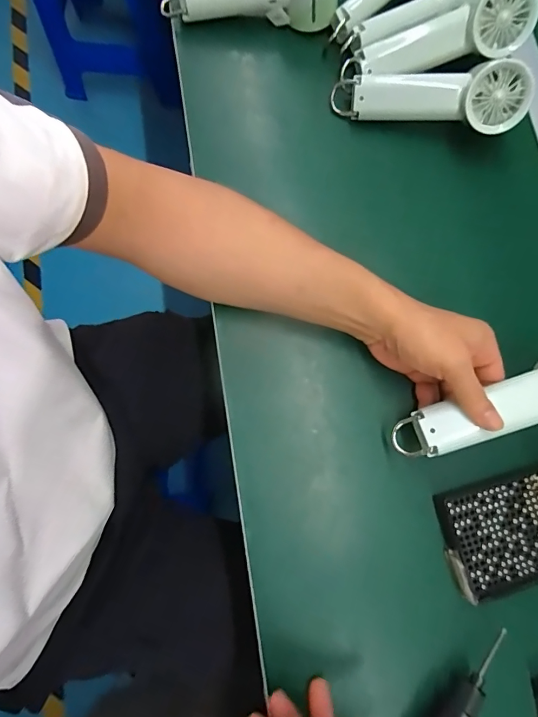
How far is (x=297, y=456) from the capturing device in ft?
1.264

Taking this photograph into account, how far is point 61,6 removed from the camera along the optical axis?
3.878 feet

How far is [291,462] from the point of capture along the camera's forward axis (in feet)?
1.258

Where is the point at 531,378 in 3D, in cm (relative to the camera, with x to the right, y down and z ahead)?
(22.1, 1.7, 33.4)

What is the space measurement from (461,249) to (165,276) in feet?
1.173

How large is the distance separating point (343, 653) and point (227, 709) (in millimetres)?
146

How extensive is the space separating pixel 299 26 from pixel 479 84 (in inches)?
8.34

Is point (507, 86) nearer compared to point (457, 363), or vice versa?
point (457, 363)

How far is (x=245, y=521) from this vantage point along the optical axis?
0.369 meters

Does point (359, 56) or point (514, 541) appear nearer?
point (514, 541)

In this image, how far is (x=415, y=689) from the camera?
0.339 metres

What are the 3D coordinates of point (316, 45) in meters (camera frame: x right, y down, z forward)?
(0.057, -0.365, 0.471)

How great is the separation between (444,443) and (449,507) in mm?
69

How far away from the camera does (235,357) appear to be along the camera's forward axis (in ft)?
1.307

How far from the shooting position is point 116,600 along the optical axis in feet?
1.548

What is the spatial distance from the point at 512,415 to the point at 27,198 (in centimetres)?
39.9

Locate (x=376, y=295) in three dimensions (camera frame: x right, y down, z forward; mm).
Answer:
(90, -52, 335)

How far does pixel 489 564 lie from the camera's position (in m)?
0.355

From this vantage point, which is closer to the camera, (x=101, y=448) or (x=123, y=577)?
(x=101, y=448)

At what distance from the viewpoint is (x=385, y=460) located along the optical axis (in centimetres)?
38.4

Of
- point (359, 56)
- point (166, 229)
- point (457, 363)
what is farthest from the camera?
point (359, 56)

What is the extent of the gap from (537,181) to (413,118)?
16.1cm

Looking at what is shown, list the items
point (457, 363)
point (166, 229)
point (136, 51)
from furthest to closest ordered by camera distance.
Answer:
point (136, 51)
point (166, 229)
point (457, 363)
